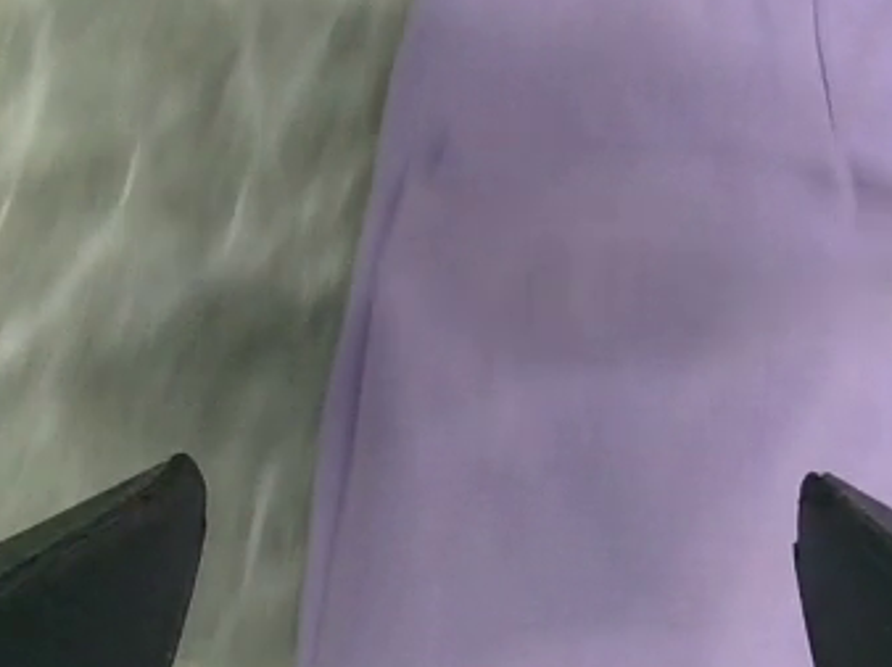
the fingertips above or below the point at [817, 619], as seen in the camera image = above
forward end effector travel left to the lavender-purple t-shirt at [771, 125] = 11.7 centimeters
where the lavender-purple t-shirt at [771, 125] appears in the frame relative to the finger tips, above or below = above
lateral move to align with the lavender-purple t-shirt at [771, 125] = 5.9 centimeters to the right
